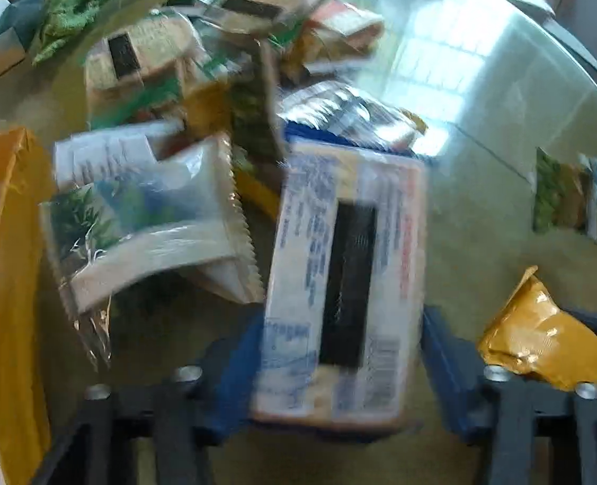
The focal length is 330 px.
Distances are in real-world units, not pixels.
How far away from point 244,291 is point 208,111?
75 millimetres

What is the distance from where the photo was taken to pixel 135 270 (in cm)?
9.9

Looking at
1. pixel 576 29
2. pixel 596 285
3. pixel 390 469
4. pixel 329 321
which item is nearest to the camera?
pixel 329 321

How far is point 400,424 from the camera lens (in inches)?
3.47

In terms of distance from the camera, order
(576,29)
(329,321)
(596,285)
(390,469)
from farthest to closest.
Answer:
(576,29) → (596,285) → (390,469) → (329,321)

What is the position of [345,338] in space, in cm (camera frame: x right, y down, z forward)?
(1.4, 3.0, 9.8)

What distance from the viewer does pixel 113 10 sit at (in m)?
0.255

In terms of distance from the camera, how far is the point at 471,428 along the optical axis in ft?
0.194

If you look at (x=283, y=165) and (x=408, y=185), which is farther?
(x=283, y=165)

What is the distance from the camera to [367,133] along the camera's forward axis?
0.150 m

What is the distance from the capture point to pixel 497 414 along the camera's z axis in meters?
0.057

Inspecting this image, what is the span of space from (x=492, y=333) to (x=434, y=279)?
0.063 meters

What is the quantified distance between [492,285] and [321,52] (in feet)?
0.560

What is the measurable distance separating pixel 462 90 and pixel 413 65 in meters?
0.048

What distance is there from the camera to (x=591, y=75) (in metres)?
0.323

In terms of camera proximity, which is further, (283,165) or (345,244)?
(283,165)

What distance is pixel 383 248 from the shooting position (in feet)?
0.340

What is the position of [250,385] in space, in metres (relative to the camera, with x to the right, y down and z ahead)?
(-0.015, 0.043, 0.091)

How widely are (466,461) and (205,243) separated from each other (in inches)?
6.58

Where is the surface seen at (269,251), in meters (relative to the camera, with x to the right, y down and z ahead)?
(-0.015, 0.005, 0.172)

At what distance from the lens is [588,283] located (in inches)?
6.61

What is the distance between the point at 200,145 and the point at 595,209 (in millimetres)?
236

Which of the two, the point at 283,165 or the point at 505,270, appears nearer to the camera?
the point at 283,165
